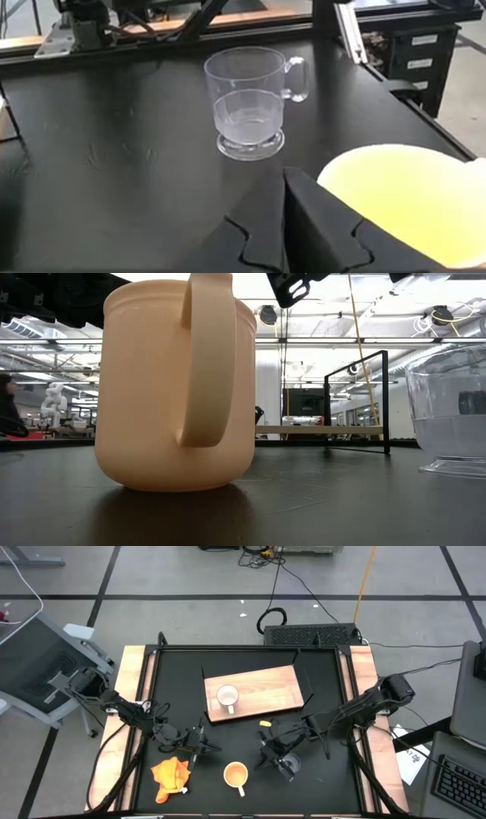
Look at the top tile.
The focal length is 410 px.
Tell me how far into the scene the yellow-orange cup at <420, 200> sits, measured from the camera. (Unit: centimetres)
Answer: It's 21.5 centimetres away.
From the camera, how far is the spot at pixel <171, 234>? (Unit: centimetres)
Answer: Its depth is about 31.1 centimetres.
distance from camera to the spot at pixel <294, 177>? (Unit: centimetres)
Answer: I'd say 9.7 centimetres.
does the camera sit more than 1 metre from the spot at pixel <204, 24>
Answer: No.
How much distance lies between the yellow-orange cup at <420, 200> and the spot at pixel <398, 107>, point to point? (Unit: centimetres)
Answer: The distance is about 25.2 centimetres.
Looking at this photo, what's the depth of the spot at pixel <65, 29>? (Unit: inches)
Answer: That's 26.7 inches.
